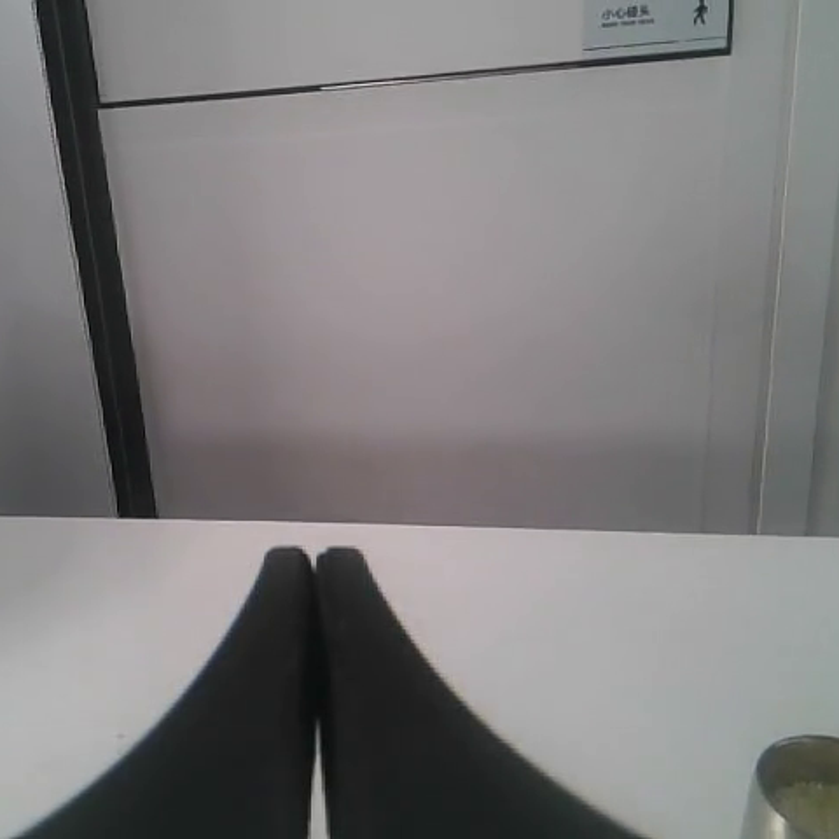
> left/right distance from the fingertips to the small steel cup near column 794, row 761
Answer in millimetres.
204 right
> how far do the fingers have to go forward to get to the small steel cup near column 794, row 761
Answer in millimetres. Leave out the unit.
182
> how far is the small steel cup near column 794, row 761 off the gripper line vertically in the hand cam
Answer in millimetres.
203 down
